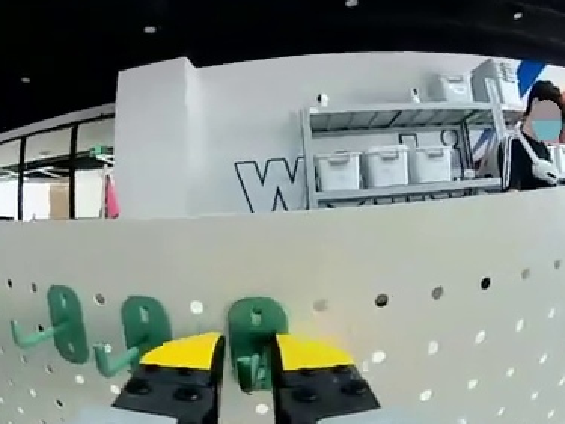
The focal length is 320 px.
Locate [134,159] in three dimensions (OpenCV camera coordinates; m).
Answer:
(-1.263, -0.444, 2.505)

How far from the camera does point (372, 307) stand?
0.126 m

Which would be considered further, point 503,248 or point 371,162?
point 371,162

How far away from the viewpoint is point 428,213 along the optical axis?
0.125m

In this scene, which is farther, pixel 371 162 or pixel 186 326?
pixel 371 162

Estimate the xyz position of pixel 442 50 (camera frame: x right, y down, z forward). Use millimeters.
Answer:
(1657, -1544, 2608)

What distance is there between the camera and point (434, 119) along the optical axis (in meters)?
2.365

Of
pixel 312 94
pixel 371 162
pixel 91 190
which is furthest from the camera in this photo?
pixel 91 190

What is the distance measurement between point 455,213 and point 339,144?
2.590 meters

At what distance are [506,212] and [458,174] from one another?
2829 millimetres

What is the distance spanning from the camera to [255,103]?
2657 mm

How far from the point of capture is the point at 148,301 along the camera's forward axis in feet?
0.429

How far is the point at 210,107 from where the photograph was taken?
2.697m

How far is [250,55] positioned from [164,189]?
4.969ft

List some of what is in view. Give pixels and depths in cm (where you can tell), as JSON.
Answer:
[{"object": "person", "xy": [537, 154]}, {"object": "green hook", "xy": [253, 335], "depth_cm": 12.7}]

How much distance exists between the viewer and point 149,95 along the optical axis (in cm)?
252.9

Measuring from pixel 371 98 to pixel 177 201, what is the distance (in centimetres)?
185.6

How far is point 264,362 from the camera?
126mm
